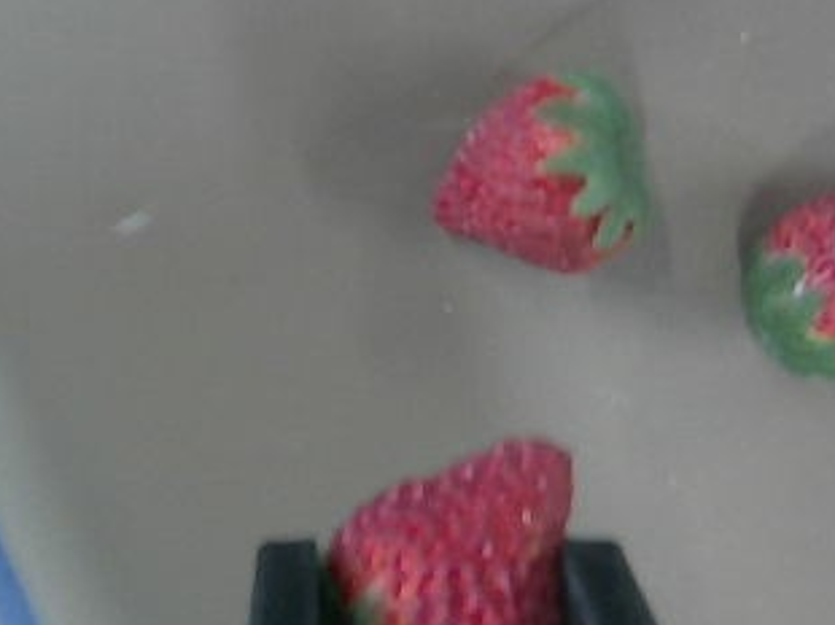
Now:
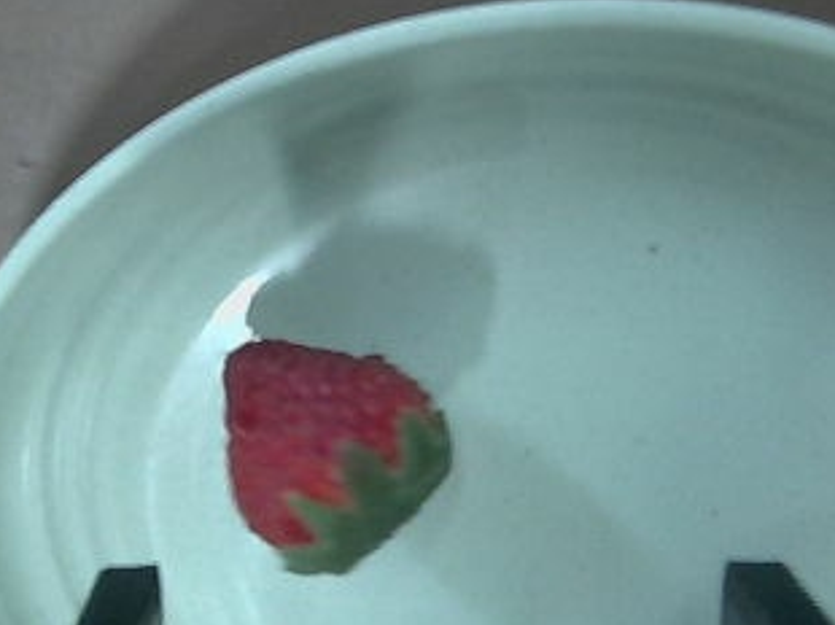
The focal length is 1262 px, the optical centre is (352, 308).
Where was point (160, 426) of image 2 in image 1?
out of view
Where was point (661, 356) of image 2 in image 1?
out of view
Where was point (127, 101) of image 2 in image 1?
out of view
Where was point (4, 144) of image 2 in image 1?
out of view
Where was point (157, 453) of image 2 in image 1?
out of view
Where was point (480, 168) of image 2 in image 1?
out of view
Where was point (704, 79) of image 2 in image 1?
out of view
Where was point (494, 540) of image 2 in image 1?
out of view
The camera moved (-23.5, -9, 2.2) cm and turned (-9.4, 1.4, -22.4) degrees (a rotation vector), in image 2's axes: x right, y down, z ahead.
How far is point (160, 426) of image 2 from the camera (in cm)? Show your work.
Same point in image 1: out of view, so can't triangulate
Estimated depth ≈ 19.9 cm
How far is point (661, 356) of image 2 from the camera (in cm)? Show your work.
Same point in image 1: out of view, so can't triangulate
Estimated depth ≈ 18.8 cm
